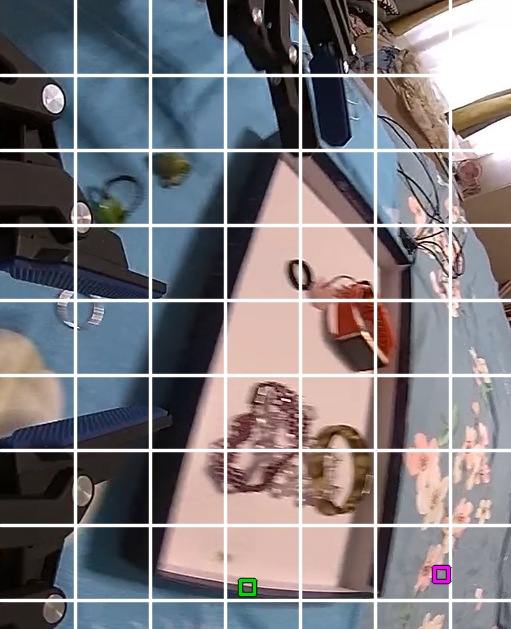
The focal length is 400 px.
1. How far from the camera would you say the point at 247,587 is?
It's about 6.2 inches away.
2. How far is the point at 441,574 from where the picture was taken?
I'd say 22.1 inches.
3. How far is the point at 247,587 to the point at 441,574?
Best guess: 24.9 inches.
